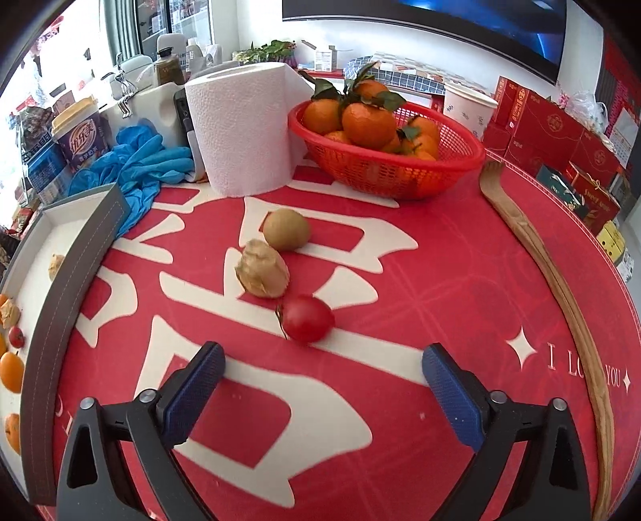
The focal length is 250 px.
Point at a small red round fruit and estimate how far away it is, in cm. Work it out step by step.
Pixel: (305, 319)
Edges: (281, 326), (331, 309)
Size in pixels = sqrt((331 - 281)**2 + (326 - 309)**2) = 53 px
Physical size ~ 2.4 cm
Distance = focal length * physical size / size in pixels = 250 * 2.4 / 53 = 11.3 cm
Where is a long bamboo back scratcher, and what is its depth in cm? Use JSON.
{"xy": [492, 190], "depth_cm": 19.1}
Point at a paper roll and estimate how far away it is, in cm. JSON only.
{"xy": [239, 107], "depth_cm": 12.8}
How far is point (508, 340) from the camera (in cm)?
11.5
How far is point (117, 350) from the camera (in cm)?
10.8
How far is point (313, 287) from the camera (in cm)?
13.7
